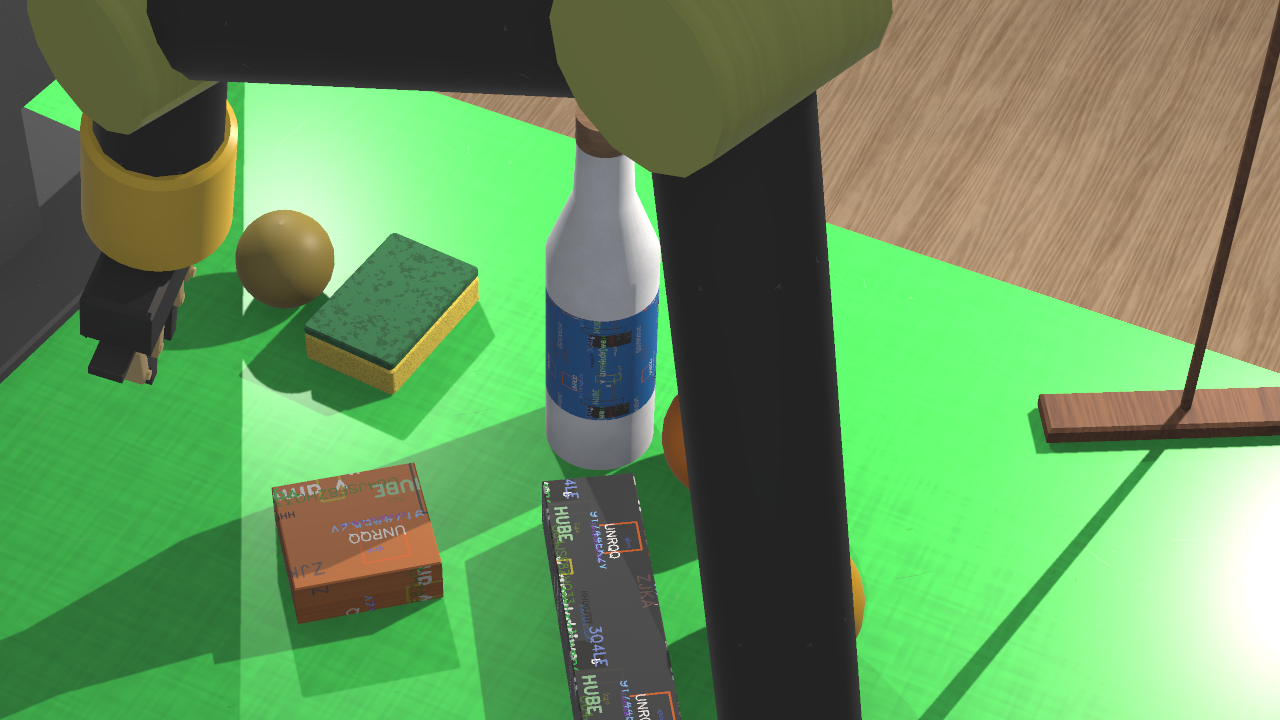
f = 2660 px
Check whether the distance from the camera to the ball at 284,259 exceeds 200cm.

No.

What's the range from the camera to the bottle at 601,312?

137cm.

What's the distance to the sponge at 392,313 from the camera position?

151cm.

